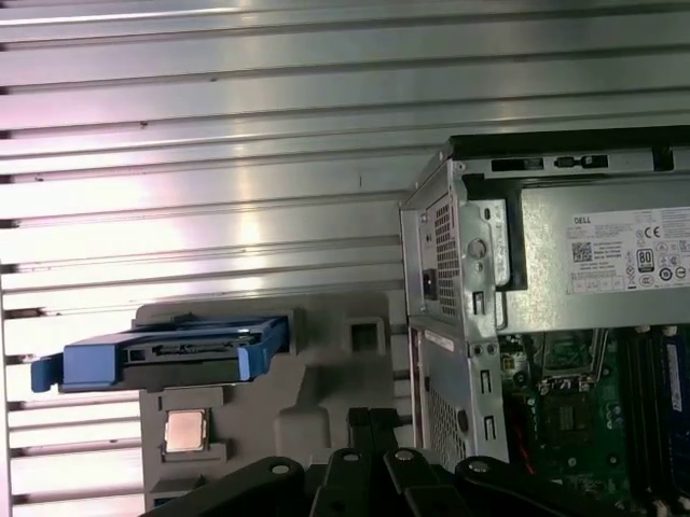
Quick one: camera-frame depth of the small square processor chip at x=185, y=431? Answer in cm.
Approximately 35.3 centimeters.
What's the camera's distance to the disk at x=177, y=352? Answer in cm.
Its depth is about 22.1 centimeters.
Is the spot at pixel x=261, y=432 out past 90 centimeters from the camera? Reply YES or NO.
NO
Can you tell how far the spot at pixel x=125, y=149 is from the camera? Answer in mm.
Approximately 382 millimeters.
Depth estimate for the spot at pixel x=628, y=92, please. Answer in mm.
395 millimeters.
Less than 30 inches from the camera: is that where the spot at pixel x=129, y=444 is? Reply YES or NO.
YES
